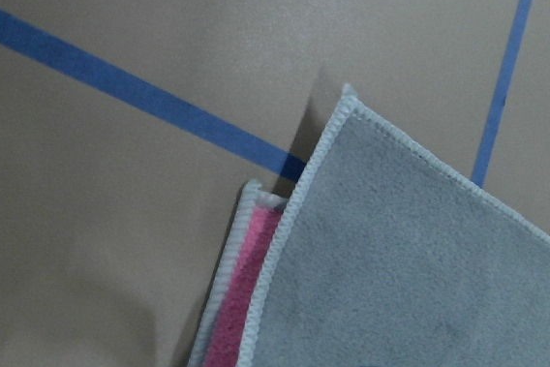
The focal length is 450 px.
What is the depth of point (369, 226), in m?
0.20
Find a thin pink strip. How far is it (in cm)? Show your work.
Pixel: (240, 299)
Opposite edges: (214, 276), (254, 288)
Size in pixels = √((254 − 214)² + (288 − 276)²) = 42 px
Physical size ≈ 1.7 cm
Depth = focal length × physical size ÷ size in pixels = 450 × 1.7 ÷ 42 = 18.2 cm
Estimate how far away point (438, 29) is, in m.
0.22
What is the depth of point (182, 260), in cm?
16.9
